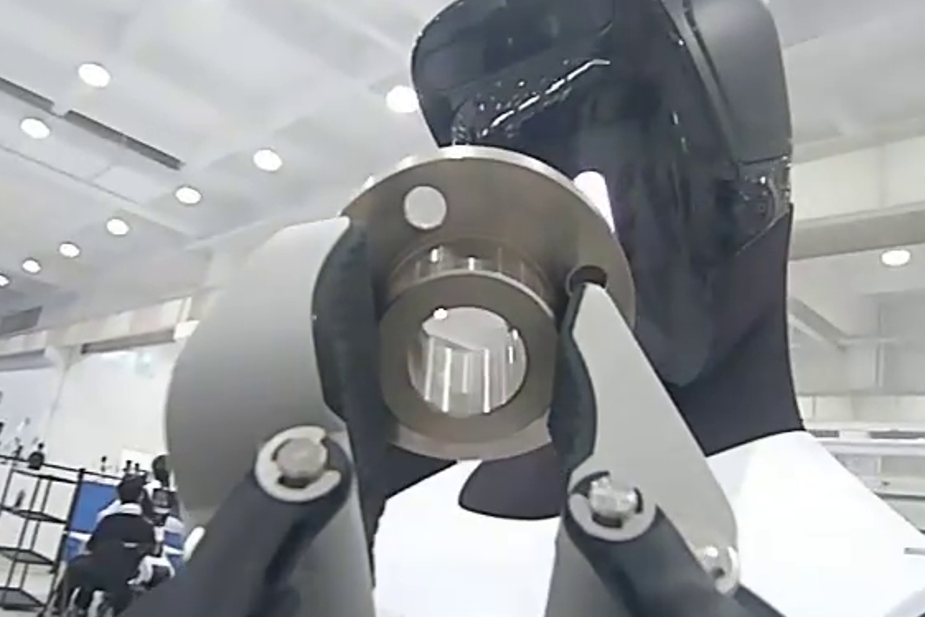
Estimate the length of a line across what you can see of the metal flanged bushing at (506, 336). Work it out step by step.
True size ≈ 5.3 cm
Opposite edges: (468, 148), (529, 448)
Size in pixels = √((529 − 468)² + (448 − 148)²) = 306 px
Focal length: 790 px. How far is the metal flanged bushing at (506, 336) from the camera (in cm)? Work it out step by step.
Depth = focal length × true size / size in pixels = 790 × 5.3 / 306 = 13.7 cm
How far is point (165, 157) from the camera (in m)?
7.402
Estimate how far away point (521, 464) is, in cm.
36.7
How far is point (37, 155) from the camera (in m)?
7.084
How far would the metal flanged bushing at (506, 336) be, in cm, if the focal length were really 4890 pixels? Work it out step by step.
Depth = focal length × true size / size in pixels = 4890 × 5.3 / 306 = 84.7 cm
